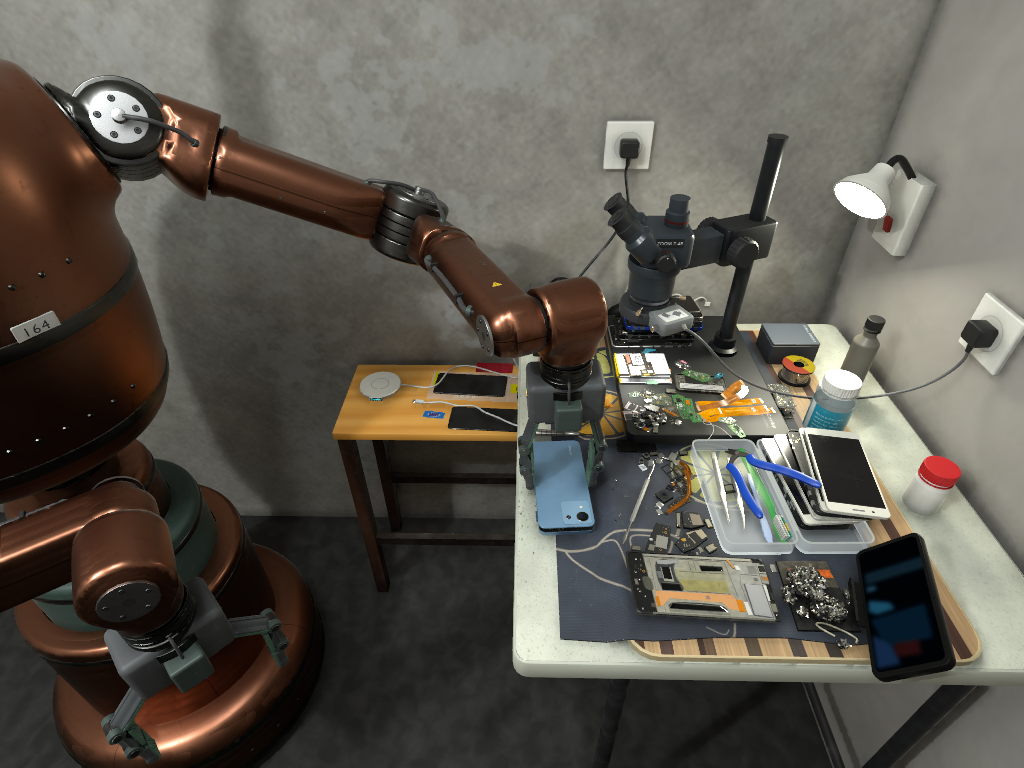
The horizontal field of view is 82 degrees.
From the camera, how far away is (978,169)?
0.84 m

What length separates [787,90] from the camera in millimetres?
1006

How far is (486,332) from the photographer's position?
24.47 inches

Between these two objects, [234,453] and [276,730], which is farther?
[234,453]

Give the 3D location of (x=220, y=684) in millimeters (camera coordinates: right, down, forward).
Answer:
(-568, 586, 1141)

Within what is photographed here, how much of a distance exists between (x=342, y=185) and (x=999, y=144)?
907 millimetres

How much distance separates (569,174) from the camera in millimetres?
1103

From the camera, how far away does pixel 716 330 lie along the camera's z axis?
43.97 inches

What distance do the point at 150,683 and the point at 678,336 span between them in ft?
2.98

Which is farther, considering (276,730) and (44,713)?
(44,713)

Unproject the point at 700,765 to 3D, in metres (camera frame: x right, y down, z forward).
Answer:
(0.396, 0.801, 1.229)

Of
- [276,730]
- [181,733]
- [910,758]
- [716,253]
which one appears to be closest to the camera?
[716,253]

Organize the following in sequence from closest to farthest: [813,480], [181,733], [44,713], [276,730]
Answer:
[813,480] → [181,733] → [276,730] → [44,713]

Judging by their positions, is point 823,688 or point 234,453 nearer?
point 823,688

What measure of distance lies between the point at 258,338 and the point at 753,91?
3.711 ft

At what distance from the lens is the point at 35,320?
647mm

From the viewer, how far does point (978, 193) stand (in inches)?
33.11

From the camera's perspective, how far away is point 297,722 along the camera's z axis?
1.30 m

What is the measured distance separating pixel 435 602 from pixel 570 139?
1.16m

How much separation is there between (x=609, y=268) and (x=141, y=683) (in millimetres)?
1014

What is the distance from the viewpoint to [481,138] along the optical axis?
3.497 ft

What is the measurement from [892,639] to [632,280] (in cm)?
55.4

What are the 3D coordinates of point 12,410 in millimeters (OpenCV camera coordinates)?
(-575, 31, 674)
